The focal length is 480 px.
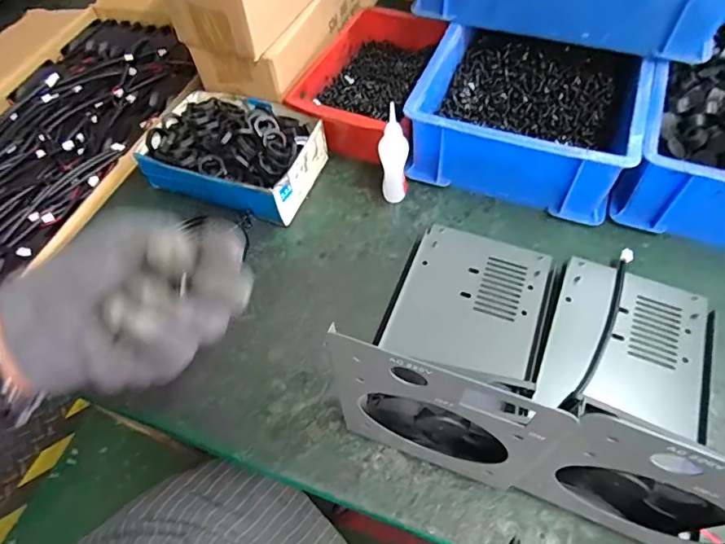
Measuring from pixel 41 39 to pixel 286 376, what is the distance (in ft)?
2.206

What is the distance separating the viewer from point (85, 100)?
2.020 ft

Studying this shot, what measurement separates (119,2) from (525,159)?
0.676m

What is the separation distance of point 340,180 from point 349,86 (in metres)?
0.122

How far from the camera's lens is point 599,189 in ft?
1.369

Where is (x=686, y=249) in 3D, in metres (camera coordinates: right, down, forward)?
(0.293, -0.020, 0.436)

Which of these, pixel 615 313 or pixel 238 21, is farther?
pixel 238 21

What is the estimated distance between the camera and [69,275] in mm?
243

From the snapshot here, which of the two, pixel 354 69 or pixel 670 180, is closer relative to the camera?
pixel 670 180

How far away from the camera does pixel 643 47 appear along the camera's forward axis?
0.450 metres

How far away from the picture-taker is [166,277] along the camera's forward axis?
0.249m

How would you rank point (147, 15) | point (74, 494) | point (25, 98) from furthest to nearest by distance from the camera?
point (74, 494) > point (147, 15) > point (25, 98)

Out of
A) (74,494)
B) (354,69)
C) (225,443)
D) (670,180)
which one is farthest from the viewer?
(74,494)

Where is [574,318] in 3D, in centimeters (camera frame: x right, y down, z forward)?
(17.0, 3.8, 38.7)

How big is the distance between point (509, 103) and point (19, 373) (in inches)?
18.93

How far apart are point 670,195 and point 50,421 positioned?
131.6 cm

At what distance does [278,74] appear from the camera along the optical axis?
1.592 ft

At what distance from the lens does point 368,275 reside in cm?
43.2

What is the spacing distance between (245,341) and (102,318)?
17.0 centimetres

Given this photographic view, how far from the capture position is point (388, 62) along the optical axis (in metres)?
0.572

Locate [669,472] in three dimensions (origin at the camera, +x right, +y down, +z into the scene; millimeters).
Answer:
(130, 85, 205)

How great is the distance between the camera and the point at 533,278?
1.347 ft
